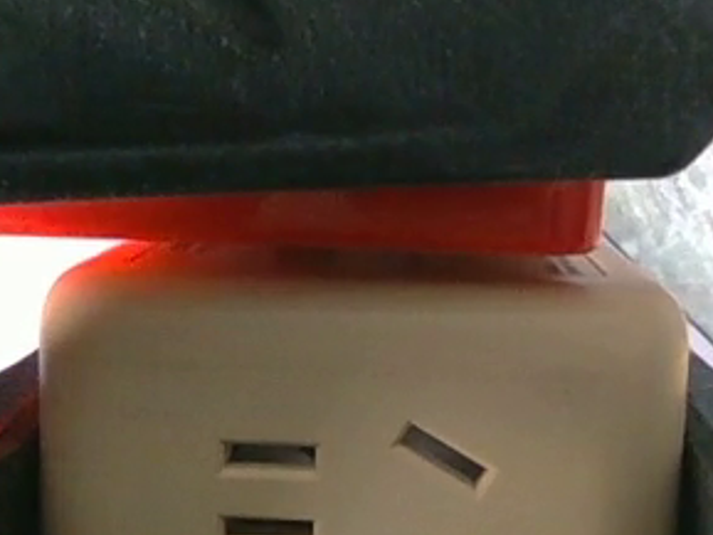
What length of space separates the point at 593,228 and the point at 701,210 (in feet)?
1.077

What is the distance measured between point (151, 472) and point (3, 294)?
0.623 meters

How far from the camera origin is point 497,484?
8.9 cm

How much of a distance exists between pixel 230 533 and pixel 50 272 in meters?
0.631

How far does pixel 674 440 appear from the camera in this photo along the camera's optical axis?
9.1 cm

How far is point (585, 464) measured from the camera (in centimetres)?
8.9

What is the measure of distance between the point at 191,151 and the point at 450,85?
1.9 cm

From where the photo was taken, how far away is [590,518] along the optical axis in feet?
0.294

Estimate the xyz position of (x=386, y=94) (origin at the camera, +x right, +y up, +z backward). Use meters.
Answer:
(0.002, 0.012, -0.076)

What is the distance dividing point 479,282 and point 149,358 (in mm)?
28

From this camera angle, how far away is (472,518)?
0.090 metres

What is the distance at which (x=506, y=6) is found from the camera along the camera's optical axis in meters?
0.074

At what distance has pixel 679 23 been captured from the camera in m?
0.076

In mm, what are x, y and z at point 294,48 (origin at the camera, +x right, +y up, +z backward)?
(-4, 15, -74)

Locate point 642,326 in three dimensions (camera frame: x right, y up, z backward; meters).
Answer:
(0.024, -0.005, -0.089)

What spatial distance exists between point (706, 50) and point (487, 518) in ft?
0.138

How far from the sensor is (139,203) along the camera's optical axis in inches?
3.71

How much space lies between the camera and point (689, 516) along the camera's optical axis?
0.095 meters
